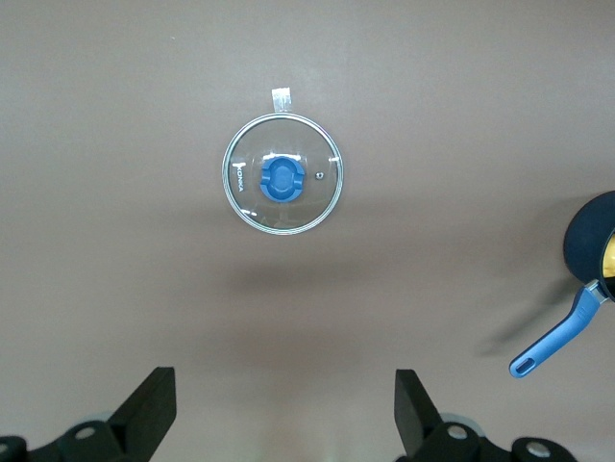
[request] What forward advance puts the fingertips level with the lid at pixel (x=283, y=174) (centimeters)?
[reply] 33.3cm
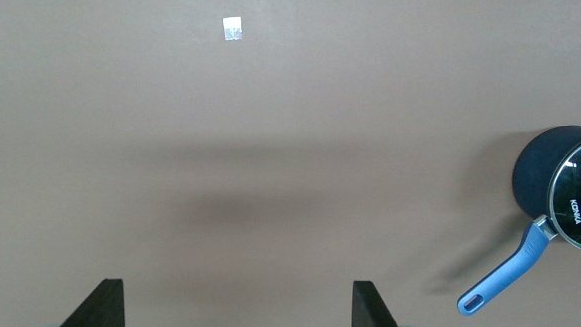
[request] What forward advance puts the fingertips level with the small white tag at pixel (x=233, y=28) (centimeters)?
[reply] 39.5cm
